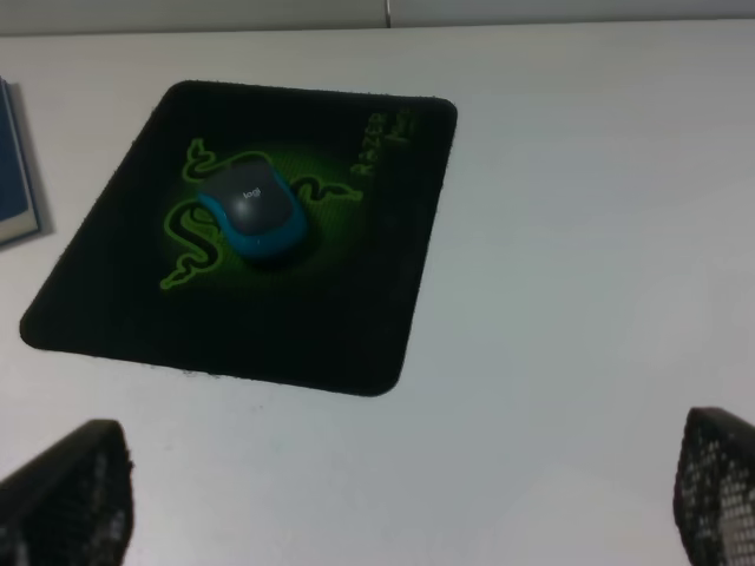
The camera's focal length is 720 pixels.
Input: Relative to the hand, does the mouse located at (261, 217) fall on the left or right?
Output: left
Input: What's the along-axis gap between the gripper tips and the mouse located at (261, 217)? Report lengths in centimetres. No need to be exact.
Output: 35
